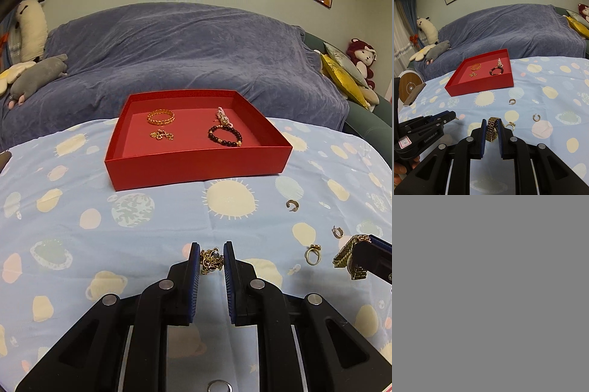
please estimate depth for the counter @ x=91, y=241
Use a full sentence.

The estimated depth of the counter @ x=91, y=241 from the camera is 0.177 metres.

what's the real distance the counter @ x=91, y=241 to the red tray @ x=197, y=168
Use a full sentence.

The segment joining the counter @ x=91, y=241 and the red tray @ x=197, y=168 has a length of 0.150 metres.

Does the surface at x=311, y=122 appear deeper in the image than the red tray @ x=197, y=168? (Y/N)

Y

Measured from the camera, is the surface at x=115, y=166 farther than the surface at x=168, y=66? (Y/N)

N

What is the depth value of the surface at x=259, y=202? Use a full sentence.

The estimated depth of the surface at x=259, y=202 from the camera is 0.227 metres.

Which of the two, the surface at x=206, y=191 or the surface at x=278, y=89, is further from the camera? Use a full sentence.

Checking the surface at x=206, y=191 against the surface at x=278, y=89, the farther from the camera turns out to be the surface at x=278, y=89.

